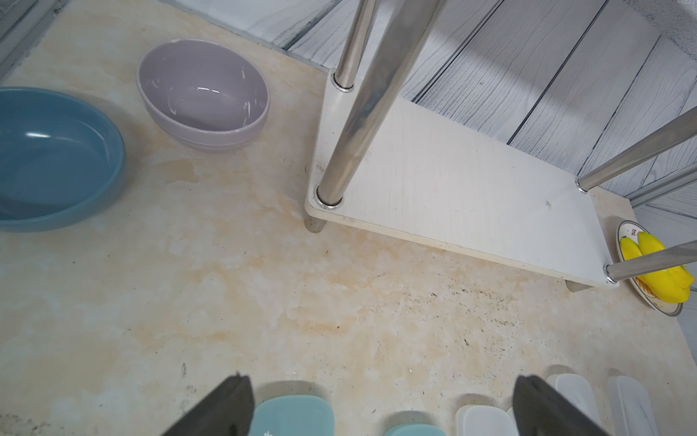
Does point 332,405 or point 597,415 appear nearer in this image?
point 332,405

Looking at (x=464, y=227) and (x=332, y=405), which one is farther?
(x=464, y=227)

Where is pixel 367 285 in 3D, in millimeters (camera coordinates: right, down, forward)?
(25, 75, 332)

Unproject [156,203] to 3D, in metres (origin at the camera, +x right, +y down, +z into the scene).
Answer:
(-0.183, -0.013, 0.294)

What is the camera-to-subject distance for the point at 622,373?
0.418 meters

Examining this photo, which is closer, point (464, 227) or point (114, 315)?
point (114, 315)

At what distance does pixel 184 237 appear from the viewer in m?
0.289

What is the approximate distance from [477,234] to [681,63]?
1.549 ft

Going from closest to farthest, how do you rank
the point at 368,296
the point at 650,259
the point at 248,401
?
the point at 248,401 → the point at 368,296 → the point at 650,259

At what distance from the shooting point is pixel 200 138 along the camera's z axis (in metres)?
0.276

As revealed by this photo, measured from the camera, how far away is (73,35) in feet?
1.099

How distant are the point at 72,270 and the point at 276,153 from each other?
8.18 inches

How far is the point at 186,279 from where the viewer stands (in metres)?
0.275

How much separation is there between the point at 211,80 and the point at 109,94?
9.9 cm

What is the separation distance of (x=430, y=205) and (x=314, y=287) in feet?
0.525

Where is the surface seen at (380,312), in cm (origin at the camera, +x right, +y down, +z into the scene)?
(3.8, 10.2, 32.4)

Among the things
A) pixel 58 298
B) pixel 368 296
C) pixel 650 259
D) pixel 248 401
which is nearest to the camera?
pixel 248 401

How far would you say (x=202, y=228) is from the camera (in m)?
0.297

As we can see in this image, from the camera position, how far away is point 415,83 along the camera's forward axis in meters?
0.486

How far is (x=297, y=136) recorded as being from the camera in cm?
38.3

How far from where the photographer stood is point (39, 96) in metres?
0.263

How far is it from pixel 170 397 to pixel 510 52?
0.585 metres

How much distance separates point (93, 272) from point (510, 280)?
48.8 centimetres
